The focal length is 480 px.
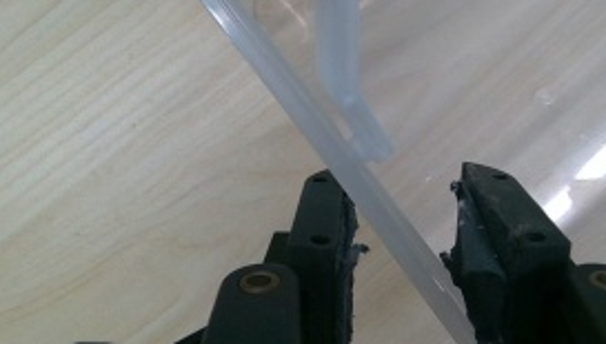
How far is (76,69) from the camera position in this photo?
202 mm

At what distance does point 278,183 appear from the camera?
0.19m

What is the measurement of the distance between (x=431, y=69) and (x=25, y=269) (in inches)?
6.86

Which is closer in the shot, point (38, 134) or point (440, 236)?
point (440, 236)

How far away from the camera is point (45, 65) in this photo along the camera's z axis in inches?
8.02

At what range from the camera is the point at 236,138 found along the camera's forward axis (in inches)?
7.50

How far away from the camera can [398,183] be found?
0.592 feet

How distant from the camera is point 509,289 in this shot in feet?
0.24

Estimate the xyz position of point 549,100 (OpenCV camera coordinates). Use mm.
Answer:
(95, -27, 175)

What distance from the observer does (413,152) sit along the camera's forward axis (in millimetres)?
181

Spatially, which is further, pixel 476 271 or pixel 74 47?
pixel 74 47

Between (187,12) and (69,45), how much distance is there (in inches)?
1.90

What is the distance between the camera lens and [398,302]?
0.18 m

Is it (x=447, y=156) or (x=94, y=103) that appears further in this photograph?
(x=94, y=103)

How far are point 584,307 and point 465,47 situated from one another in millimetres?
139

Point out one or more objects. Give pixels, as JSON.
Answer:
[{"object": "clear wall", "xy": [283, 83]}]

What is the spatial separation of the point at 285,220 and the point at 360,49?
0.236 ft

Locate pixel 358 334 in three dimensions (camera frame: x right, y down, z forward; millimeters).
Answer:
(21, 61, 178)
